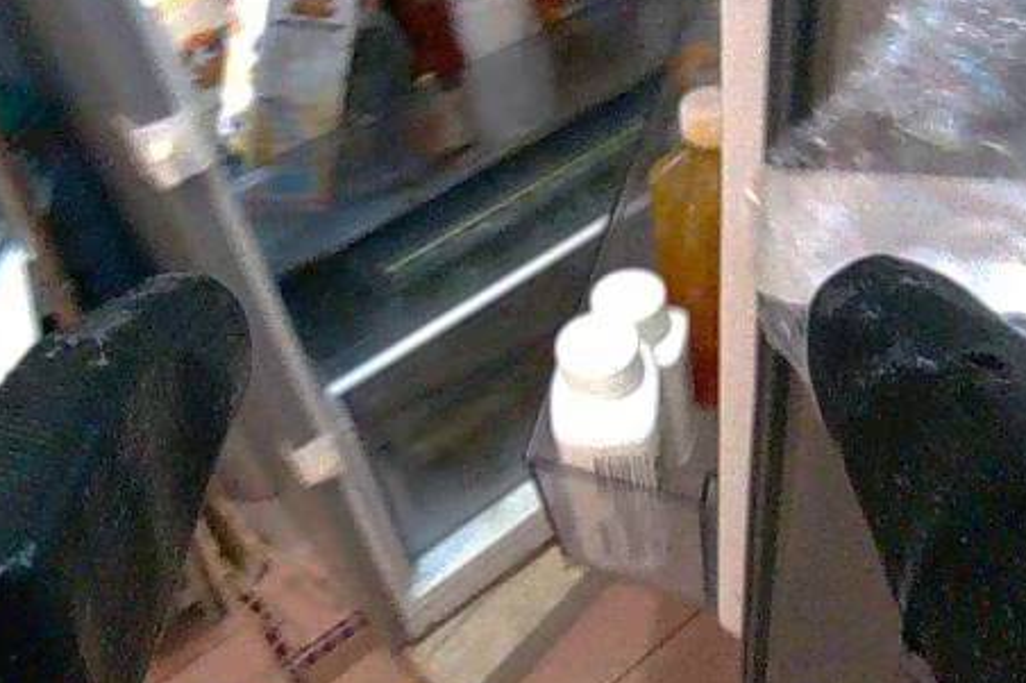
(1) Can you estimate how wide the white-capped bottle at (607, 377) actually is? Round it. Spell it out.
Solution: Five centimetres
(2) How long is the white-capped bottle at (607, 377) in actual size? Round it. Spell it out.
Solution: Eight centimetres
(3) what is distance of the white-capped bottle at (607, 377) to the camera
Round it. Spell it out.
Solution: Forty-six centimetres
